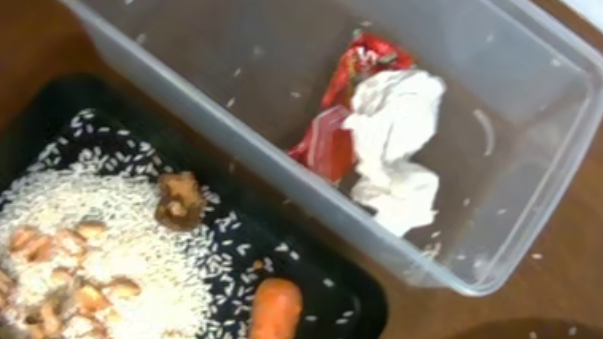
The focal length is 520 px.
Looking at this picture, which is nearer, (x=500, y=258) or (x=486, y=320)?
(x=500, y=258)

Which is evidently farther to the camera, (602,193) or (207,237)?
(602,193)

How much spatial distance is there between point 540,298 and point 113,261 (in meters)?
0.314

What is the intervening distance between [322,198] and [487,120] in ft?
0.652

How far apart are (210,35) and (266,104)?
0.233 feet

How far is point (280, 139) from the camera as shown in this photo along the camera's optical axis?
1.299 feet

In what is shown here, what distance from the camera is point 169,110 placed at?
0.387m

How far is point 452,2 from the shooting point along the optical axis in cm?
36.9

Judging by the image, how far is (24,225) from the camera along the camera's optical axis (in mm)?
348

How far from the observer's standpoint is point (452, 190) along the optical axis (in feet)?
1.324

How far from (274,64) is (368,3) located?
0.301 feet

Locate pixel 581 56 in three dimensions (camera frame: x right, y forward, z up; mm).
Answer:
(180, 336, 72)

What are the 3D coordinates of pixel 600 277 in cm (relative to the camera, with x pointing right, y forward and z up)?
(23.5, 40.0, -8.5)

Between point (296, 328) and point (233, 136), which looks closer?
point (233, 136)

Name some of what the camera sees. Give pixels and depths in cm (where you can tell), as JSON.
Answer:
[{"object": "clear tub", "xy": [538, 77]}, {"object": "red wrapper", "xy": [346, 77], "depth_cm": 40.4}]

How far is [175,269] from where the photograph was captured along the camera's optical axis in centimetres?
35.2

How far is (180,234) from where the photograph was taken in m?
0.360

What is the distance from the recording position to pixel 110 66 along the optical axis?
1.274 feet
